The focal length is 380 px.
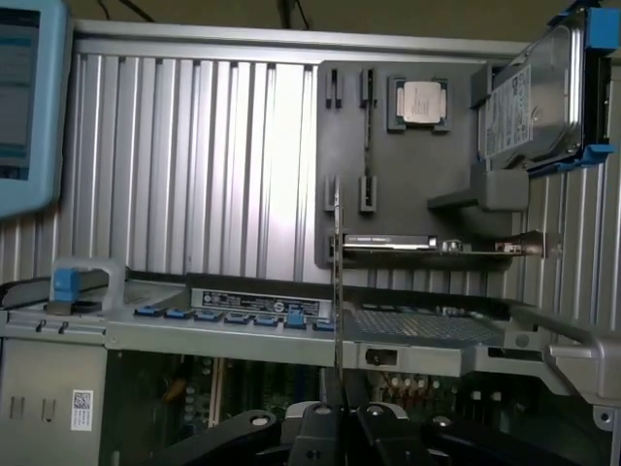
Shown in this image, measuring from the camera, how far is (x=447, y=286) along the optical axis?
0.409m

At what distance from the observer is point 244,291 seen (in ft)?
1.290

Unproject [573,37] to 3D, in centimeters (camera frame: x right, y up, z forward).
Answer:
(17.5, 13.3, 25.1)

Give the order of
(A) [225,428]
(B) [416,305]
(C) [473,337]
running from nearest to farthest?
(A) [225,428]
(C) [473,337]
(B) [416,305]

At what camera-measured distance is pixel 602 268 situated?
1.326 feet

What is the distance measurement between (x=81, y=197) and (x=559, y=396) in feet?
1.603

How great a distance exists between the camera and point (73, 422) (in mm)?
241

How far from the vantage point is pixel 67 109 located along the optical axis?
1.329ft

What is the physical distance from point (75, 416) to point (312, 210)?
0.267 m

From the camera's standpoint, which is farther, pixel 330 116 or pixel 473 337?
pixel 330 116

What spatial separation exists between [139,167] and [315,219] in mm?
197

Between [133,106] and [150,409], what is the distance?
0.998 feet

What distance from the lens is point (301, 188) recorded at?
1.340ft

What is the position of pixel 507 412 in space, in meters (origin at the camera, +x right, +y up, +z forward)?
(0.200, -0.176, 0.382)

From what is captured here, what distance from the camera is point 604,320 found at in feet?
1.321

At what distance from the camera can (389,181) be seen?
1.295ft

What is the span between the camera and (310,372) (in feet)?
1.278

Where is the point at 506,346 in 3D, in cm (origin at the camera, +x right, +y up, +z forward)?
(13.2, -7.2, 25.3)

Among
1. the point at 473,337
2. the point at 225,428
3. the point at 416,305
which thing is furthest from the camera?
the point at 416,305

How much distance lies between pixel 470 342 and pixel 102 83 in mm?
436

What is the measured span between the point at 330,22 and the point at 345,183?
111.5 centimetres

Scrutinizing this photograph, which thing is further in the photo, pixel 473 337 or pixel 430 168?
pixel 430 168

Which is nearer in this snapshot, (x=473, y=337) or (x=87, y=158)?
(x=473, y=337)
